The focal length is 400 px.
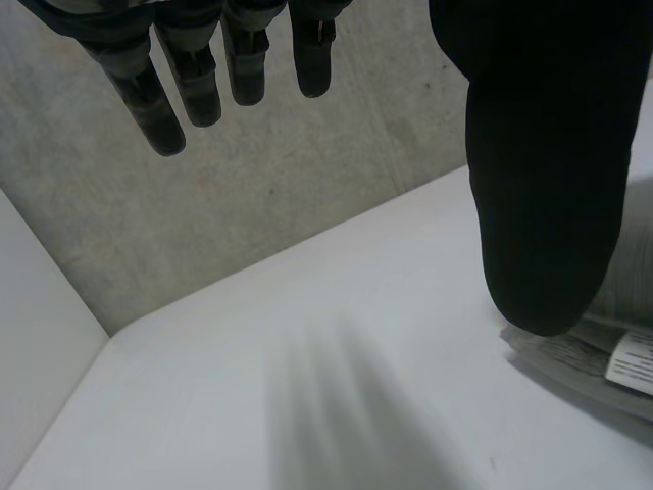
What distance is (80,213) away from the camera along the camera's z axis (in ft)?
2.05

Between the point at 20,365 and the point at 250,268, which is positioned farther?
the point at 250,268

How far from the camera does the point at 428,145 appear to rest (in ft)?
2.26

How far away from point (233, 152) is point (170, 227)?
6.28 inches

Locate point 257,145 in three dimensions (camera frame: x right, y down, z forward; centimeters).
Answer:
(-11.1, -16.5, 63.9)

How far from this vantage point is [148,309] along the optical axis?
68.8 centimetres

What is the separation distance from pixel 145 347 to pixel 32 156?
333 millimetres

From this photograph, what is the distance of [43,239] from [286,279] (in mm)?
398

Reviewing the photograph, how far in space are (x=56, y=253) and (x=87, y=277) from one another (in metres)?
0.06

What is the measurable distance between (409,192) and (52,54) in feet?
1.89

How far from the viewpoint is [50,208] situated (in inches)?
24.28

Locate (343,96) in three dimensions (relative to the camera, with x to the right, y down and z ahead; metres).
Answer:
(0.025, -0.244, 0.640)

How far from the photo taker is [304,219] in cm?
68.9

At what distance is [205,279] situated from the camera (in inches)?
27.11

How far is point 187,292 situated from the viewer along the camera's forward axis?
0.69 m

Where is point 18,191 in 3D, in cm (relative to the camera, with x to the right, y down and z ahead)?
(-46.9, -8.7, 60.3)

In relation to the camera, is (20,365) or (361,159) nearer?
(20,365)

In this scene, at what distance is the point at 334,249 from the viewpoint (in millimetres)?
609

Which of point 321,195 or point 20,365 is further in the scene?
point 321,195

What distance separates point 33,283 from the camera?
564 mm

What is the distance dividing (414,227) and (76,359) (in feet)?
1.70
